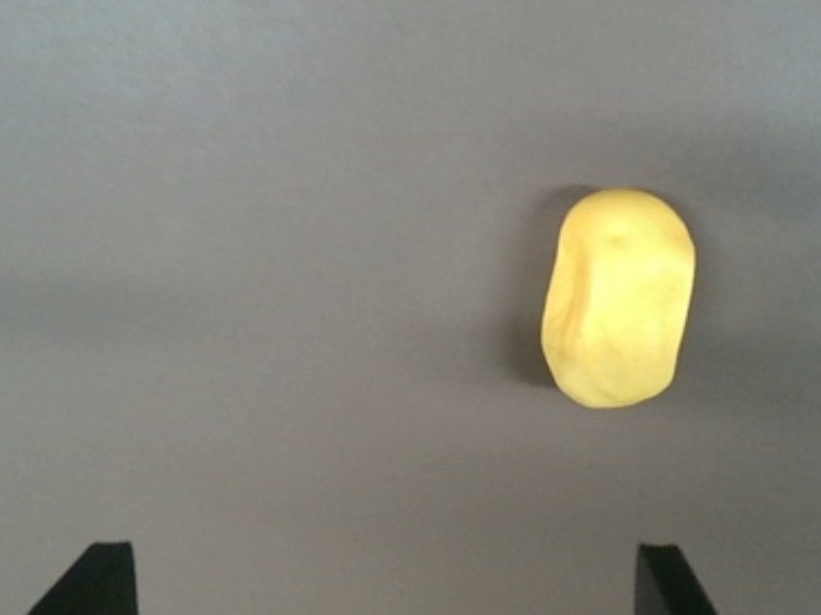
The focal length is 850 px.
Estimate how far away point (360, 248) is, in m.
0.379
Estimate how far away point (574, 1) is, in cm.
35.1
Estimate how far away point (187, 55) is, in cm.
36.3
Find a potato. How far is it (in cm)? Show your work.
Position in the image: (620, 294)
Edges: (595, 407), (641, 190)
Size in the image = √((641 − 595)² + (407 − 190)²) = 222 px
Physical size ≈ 8.8 cm
Distance = focal length × physical size ÷ size in the image = 850 × 8.8 ÷ 222 = 33.7 cm
